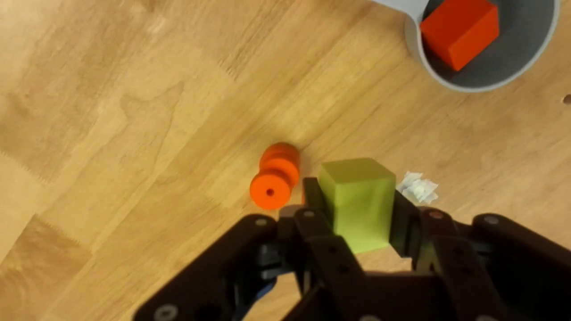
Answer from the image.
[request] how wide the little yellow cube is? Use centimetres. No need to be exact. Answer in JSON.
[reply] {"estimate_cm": 3}
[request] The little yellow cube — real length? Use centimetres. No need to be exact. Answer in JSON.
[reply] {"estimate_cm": 4}
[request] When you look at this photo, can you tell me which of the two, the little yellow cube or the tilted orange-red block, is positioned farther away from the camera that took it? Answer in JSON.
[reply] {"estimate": "tilted orange-red block"}
